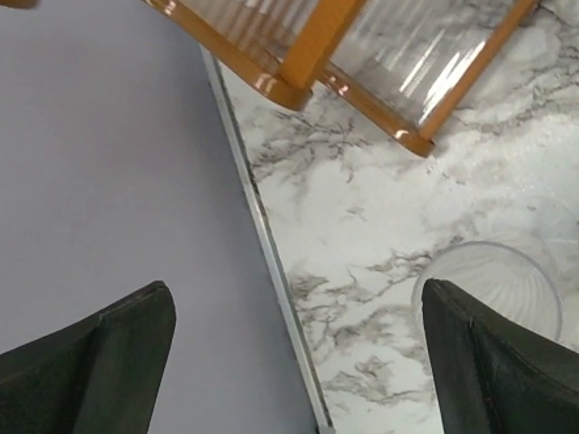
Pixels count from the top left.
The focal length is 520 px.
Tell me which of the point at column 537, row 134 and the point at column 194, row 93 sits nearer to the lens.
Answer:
Pretty sure it's the point at column 537, row 134.
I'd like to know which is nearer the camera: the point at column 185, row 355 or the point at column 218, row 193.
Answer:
That's the point at column 185, row 355.
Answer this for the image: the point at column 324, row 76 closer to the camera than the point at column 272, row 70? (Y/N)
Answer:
N.
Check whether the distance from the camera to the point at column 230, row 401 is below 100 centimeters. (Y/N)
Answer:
Y.
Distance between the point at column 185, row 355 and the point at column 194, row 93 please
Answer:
Roughly 24.9 centimeters in a straight line.
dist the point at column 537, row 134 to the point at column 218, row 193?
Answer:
About 28.3 centimeters apart.
